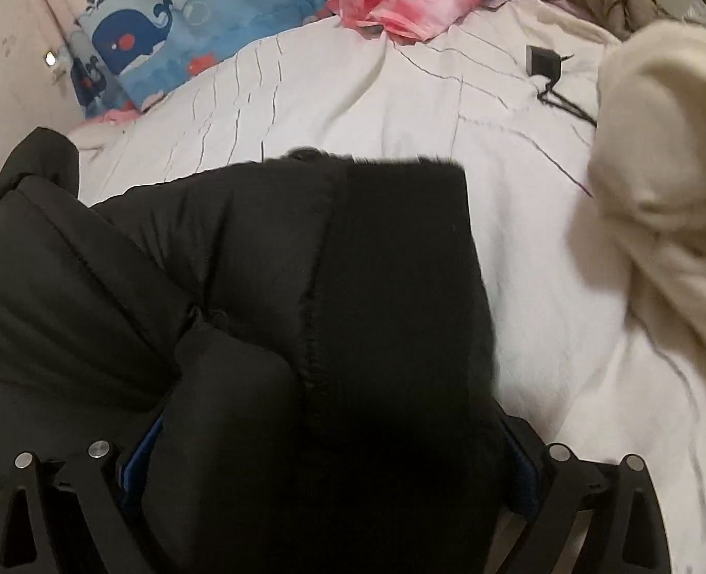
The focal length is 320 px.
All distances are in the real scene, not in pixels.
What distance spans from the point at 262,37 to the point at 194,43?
0.630ft

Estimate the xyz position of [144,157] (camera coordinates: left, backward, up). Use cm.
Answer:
(50.2, -60.2, 32.3)

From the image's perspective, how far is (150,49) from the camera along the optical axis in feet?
1.81

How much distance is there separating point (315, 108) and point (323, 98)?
0.03 metres

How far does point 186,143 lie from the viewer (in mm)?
543

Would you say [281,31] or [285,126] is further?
[281,31]

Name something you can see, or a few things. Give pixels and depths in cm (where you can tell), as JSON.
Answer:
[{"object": "cream garment", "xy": [667, 191]}, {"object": "white-sheeted bed", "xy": [383, 104], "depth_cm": 36.2}]

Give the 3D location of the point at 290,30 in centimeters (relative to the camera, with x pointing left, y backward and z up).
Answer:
(15.1, -62.7, 68.8)

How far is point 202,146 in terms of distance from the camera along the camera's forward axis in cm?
50.4

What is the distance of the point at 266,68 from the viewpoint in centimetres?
56.7

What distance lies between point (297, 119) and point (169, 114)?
1.800 ft

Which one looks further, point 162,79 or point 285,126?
point 162,79

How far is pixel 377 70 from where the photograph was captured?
1.373 feet

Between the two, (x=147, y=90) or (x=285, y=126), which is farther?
(x=147, y=90)

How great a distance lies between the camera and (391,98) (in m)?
0.36

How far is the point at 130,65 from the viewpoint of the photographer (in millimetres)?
560

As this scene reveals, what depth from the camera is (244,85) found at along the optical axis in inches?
22.37

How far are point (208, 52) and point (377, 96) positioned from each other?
0.62 metres
